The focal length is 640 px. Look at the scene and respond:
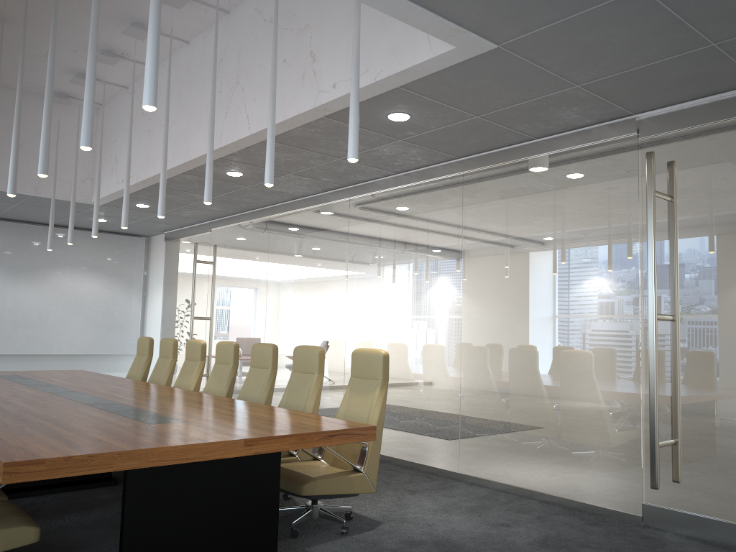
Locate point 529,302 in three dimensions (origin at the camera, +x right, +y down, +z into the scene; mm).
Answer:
(1596, 259, 6304)

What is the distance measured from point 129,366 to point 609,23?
12.1 m

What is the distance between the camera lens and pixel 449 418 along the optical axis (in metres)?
6.96

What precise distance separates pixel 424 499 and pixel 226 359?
107 inches

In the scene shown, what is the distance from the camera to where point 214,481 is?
12.5 ft

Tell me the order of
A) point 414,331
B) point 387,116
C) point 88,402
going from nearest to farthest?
point 88,402 < point 387,116 < point 414,331

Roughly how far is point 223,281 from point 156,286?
2999mm

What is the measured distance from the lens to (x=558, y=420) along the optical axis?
595 centimetres

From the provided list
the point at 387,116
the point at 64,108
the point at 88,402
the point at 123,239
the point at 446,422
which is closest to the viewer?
the point at 88,402

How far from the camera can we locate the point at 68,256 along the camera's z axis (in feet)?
41.5

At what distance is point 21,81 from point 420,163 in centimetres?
406

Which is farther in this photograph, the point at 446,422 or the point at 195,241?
the point at 195,241

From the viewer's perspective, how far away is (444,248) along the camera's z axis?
722cm

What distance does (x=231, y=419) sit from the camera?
4559 mm

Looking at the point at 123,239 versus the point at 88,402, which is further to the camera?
the point at 123,239

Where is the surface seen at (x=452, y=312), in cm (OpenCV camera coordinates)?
(93, 40, 706)

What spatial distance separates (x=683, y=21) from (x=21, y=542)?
4.88m

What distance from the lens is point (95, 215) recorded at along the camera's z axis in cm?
785

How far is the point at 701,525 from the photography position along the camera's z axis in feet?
16.3

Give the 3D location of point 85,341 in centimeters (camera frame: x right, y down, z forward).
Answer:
(-566, 132, 1276)

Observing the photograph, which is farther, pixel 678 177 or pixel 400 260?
pixel 400 260

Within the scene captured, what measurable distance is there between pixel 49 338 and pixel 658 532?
11173 mm

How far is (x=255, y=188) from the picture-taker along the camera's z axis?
888 centimetres
